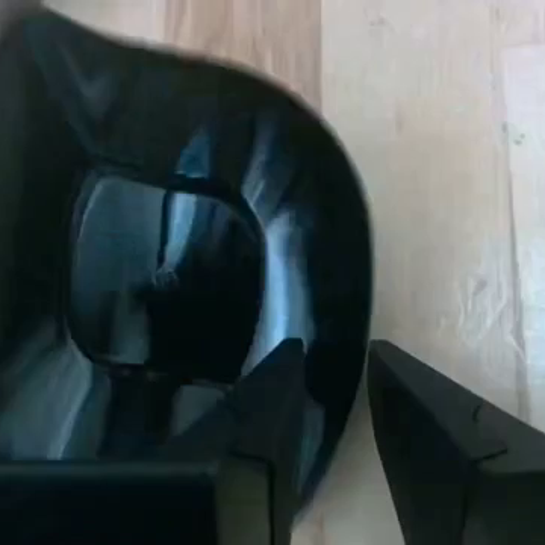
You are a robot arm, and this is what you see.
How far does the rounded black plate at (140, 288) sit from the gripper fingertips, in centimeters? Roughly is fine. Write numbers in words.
five centimetres

